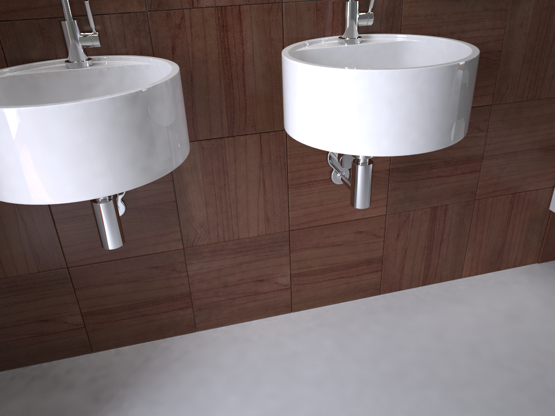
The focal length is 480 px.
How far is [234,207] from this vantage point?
4.47 feet

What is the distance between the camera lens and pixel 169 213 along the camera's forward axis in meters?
1.32

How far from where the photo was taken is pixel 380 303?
1624 mm

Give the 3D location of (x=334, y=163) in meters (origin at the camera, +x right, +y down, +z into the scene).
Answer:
(0.16, -0.13, 1.37)

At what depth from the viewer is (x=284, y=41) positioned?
1188 millimetres

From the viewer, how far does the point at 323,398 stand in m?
1.29

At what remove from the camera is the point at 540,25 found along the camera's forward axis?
134 cm

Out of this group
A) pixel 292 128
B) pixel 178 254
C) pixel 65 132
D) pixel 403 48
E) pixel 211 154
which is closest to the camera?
pixel 65 132

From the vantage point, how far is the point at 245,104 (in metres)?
1.24

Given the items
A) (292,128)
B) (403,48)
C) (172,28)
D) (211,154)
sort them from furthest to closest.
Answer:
(211,154), (403,48), (172,28), (292,128)

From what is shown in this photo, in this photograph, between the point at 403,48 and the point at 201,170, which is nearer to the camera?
the point at 403,48

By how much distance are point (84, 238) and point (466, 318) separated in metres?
1.19

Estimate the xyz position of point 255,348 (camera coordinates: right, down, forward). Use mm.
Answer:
(-67, 426, 1462)

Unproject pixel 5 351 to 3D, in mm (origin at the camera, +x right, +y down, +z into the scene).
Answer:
(-785, 416, 1388)

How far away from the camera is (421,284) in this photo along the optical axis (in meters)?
1.69

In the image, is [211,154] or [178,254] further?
[178,254]

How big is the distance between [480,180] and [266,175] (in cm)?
71

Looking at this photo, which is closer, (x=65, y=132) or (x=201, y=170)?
(x=65, y=132)

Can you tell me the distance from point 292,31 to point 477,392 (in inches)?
41.7

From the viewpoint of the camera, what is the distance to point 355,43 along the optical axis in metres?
1.16

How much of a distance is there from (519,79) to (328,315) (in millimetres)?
923

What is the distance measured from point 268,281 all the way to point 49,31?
2.96ft

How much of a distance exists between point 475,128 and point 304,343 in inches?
32.7
